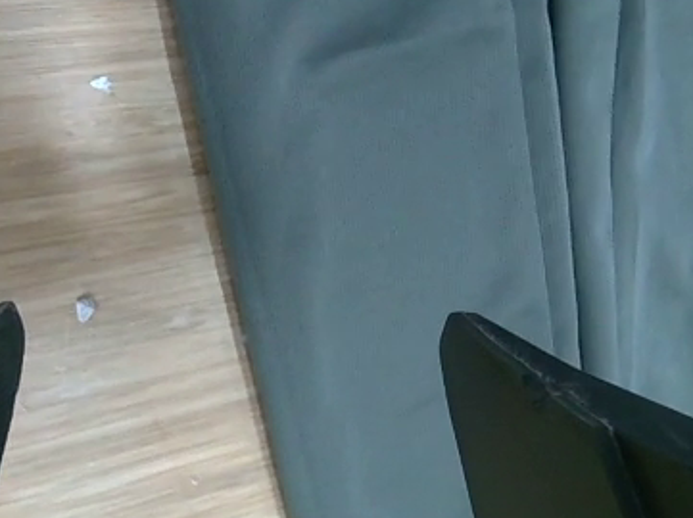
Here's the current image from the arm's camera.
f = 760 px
Relative to where the hand is now, is the grey cloth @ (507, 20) left or right?

Right.

Forward gap along the approach axis between gripper tips and the grey cloth? Round it. Spell it out.

Four inches.

